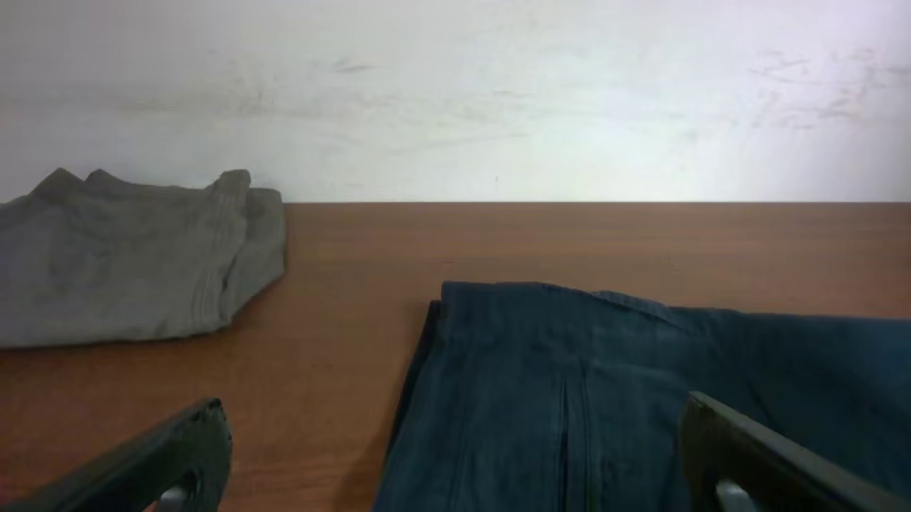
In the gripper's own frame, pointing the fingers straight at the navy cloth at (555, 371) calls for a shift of 7.6 cm to the right and 16.2 cm down.
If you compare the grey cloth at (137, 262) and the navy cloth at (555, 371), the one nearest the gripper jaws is the navy cloth.
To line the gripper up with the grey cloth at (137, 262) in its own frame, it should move 28.9 cm to the left and 11.5 cm down.
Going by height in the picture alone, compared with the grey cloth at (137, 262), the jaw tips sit lower.
